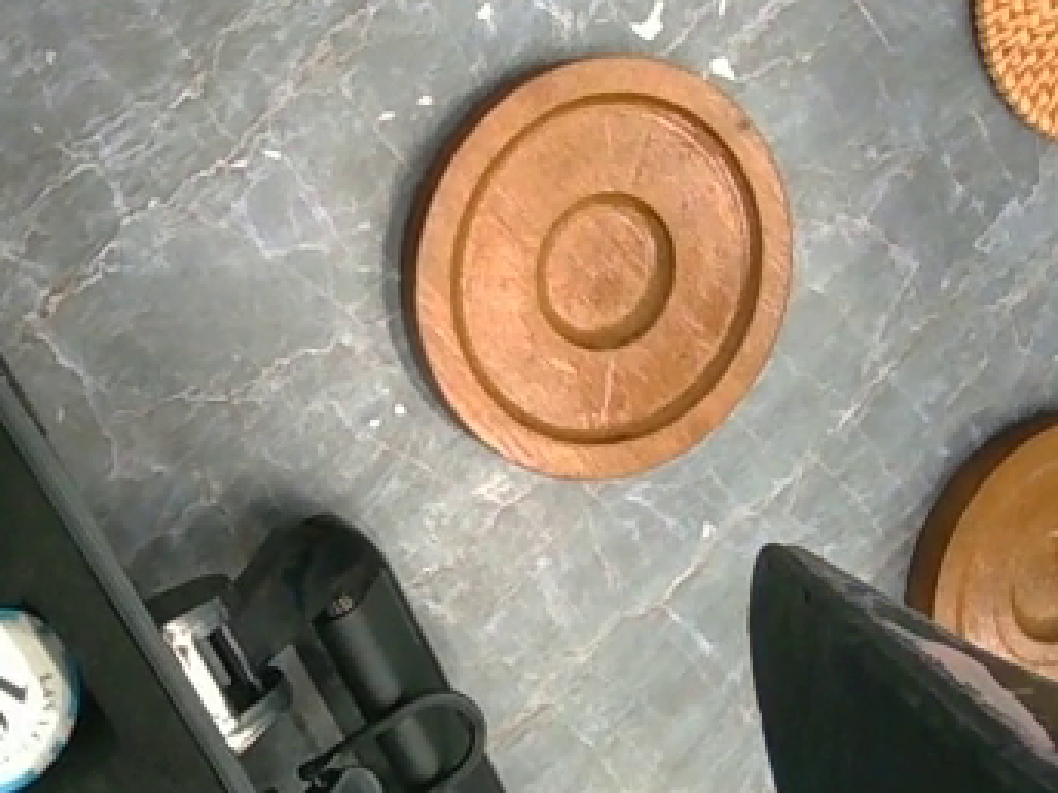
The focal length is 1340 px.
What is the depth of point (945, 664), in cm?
10.6
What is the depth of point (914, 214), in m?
0.385
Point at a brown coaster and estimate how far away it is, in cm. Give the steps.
Pixel: (603, 217)
Opposite edges: (601, 60), (601, 476)
Apparent size = 476 - 60 = 416 px
True size ~ 10.7 cm
Distance = focal length * true size / apparent size = 1340 * 10.7 / 416 = 34.5 cm
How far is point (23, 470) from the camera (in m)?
0.261
